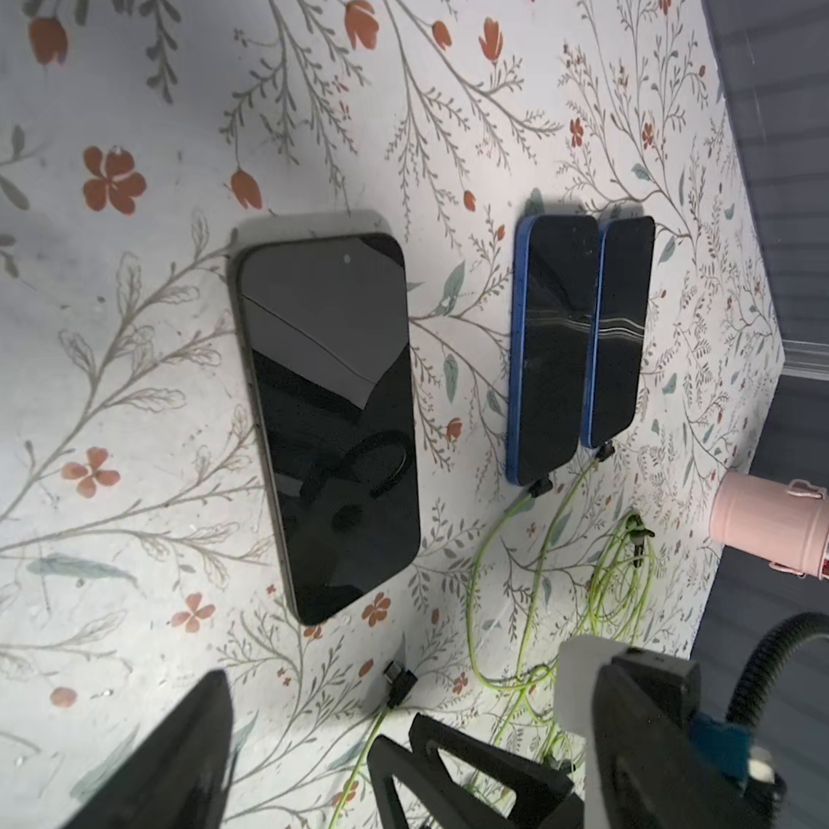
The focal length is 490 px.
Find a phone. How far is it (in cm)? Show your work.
Pixel: (556, 241)
Opposite edges: (546, 474), (558, 215)
Apparent size = √((558 - 546)² + (474 - 215)²) = 259 px
True size ≈ 14.6 cm
Distance = focal length × true size / apparent size = 490 × 14.6 / 259 = 27.6 cm
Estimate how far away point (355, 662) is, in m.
0.241
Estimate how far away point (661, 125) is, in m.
0.344
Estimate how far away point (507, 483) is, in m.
0.303
